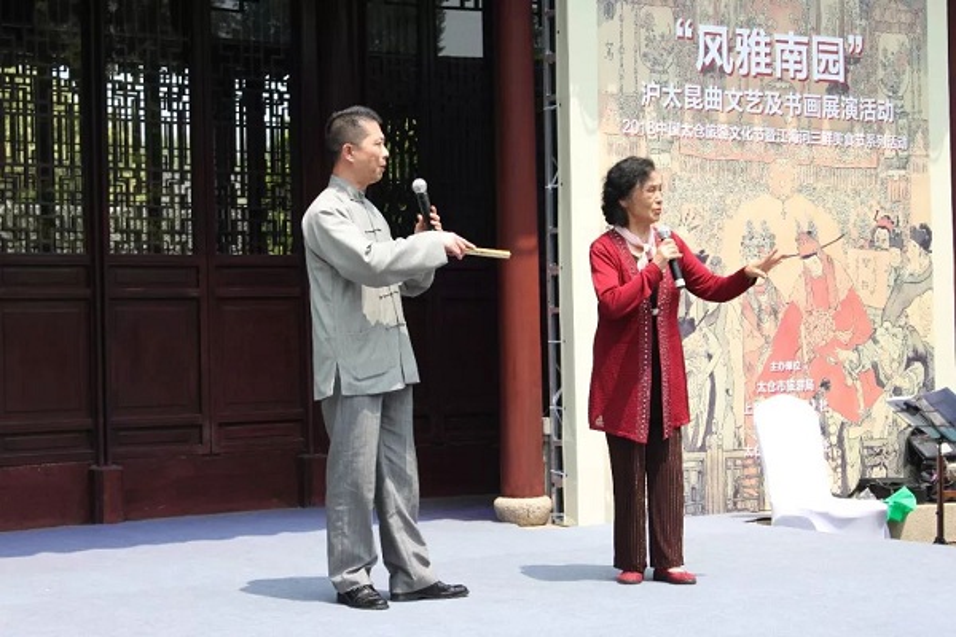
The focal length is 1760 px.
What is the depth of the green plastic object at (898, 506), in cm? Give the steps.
Edges: (886, 519), (916, 497)
True span ≈ 16.9 cm
Apparent span = sqrt((916 - 886)^2 + (519 - 497)^2) = 37 px
Depth = focal length * true span / apparent span = 1760 * 16.9 / 37 = 803.9 cm
